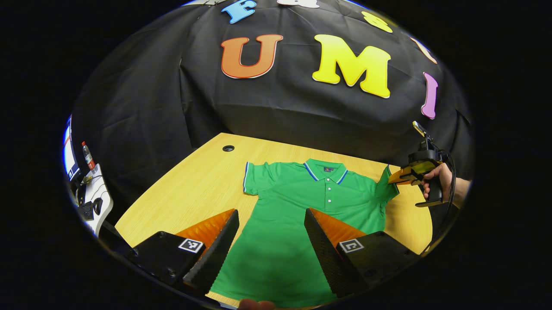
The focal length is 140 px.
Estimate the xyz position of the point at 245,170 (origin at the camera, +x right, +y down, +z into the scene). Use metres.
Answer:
(-0.095, 0.048, 0.441)

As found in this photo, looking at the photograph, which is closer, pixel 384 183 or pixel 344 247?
pixel 344 247

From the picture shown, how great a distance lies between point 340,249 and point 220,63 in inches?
29.78

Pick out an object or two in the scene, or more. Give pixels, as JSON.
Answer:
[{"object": "shirt", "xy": [302, 215]}]

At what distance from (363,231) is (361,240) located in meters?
0.277

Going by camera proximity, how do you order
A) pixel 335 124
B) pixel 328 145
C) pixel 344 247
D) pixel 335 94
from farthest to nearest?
pixel 328 145 > pixel 335 124 > pixel 335 94 > pixel 344 247

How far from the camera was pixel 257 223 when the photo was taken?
0.280 meters

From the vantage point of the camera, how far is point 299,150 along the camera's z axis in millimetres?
595

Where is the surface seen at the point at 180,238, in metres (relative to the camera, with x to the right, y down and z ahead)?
(-0.066, 0.065, 0.062)

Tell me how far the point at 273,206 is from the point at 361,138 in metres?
0.484

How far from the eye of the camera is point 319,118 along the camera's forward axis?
1.694 ft

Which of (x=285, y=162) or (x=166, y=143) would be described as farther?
(x=166, y=143)

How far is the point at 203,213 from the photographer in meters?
0.285

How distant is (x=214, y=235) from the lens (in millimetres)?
86

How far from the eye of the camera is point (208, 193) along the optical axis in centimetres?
34.8

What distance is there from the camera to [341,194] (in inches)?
14.41

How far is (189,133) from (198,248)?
2.639 ft

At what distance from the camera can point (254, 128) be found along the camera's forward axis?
63.6 centimetres
